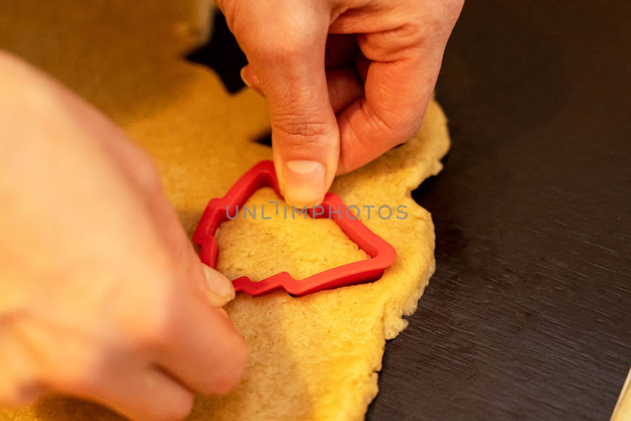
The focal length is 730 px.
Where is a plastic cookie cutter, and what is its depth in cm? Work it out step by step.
Location: (284, 278)
Opposite edges: (204, 214), (390, 265)
Apparent size = √((390 - 204)² + (265 - 214)²) = 193 px
Physical size ≈ 6.3 cm
Depth = focal length · physical size / apparent size = 730 · 6.3 / 193 = 23.8 cm
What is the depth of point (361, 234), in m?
0.240
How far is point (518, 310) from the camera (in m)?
0.236
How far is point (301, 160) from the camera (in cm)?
24.3
